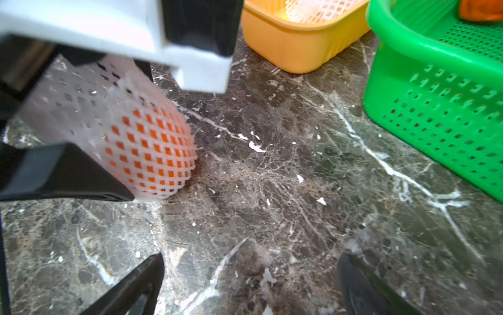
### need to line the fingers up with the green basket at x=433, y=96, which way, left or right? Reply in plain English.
To center on the green basket at x=433, y=96, the arm must translate right.

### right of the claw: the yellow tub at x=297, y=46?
Yep.

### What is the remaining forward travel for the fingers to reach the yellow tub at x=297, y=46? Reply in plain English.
Measured along the approach axis, the fingertips are short of the yellow tub at x=297, y=46 by 18.2 centimeters.

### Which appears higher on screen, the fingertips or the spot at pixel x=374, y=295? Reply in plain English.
In the shot, the fingertips appear higher than the spot at pixel x=374, y=295.

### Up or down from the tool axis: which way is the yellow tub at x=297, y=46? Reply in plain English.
For pointing at the yellow tub at x=297, y=46, the required vertical shift in the gripper frame is up.

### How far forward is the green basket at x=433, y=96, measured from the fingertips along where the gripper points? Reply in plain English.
Looking down the gripper's axis, the fingertips are behind the green basket at x=433, y=96 by 8.0 centimeters.

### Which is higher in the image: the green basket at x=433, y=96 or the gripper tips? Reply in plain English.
In the image, the green basket at x=433, y=96 appears higher than the gripper tips.

